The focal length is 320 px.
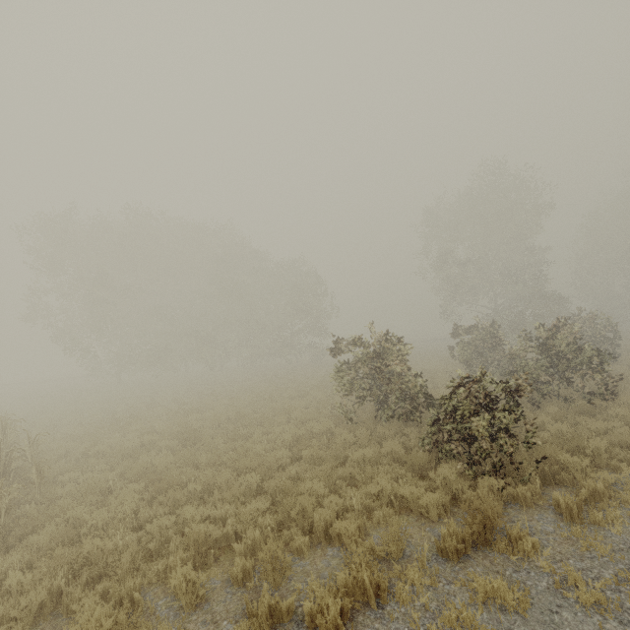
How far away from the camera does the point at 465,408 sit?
711cm

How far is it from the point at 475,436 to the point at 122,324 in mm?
31136

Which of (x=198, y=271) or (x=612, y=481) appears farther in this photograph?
(x=198, y=271)

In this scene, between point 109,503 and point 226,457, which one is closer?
point 109,503

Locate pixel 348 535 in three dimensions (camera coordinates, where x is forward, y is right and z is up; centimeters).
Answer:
(545, 59, -383)

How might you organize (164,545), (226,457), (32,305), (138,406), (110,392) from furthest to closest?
(32,305)
(110,392)
(138,406)
(226,457)
(164,545)

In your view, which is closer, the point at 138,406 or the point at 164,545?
the point at 164,545

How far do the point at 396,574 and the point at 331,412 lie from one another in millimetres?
10255

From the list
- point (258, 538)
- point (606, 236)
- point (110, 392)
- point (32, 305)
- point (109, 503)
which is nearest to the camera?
point (258, 538)

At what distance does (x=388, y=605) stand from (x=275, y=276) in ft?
104

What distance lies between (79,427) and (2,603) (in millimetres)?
11219

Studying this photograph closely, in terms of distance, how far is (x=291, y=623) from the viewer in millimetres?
4078

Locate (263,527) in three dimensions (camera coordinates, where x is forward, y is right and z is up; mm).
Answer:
(6055, -993, -4077)

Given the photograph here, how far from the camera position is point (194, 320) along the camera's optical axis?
3119 centimetres

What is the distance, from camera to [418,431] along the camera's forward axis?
35.5 feet

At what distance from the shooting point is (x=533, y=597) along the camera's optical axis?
4.12m

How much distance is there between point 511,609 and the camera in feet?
12.9

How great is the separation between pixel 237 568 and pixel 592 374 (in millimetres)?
13097

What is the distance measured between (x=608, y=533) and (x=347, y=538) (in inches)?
167

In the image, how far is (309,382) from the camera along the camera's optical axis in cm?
2262

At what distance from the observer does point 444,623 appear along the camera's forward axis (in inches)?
152

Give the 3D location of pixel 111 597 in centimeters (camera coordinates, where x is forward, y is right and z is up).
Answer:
(478, -308, -428)

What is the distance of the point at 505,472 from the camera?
698cm
